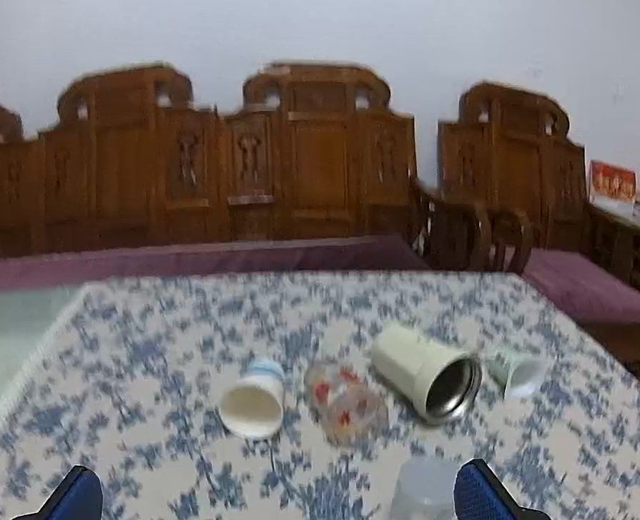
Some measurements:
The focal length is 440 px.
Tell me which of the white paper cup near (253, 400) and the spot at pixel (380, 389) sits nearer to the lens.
The white paper cup near (253, 400).
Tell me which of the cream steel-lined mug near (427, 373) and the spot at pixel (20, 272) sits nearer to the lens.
The cream steel-lined mug near (427, 373).
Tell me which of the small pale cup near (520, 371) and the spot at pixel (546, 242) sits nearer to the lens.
The small pale cup near (520, 371).
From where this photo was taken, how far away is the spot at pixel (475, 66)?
Around 157.1 centimetres.
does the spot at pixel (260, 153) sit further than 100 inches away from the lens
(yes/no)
No.
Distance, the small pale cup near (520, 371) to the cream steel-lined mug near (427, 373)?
Around 16.8 centimetres.
